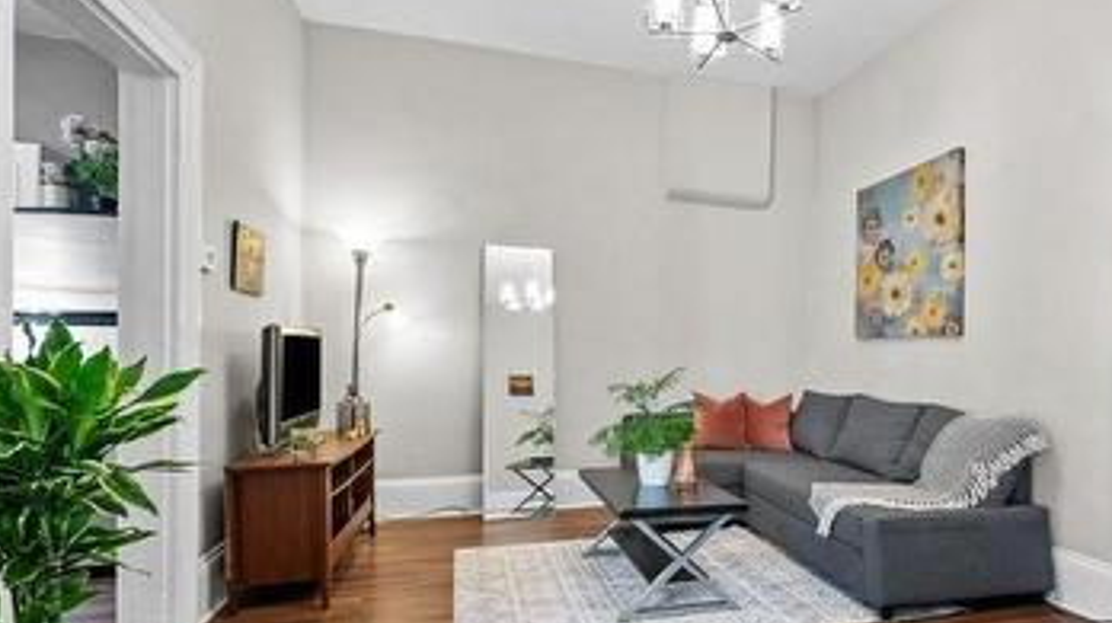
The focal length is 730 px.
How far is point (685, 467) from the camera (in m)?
3.520
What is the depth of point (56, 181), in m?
3.533
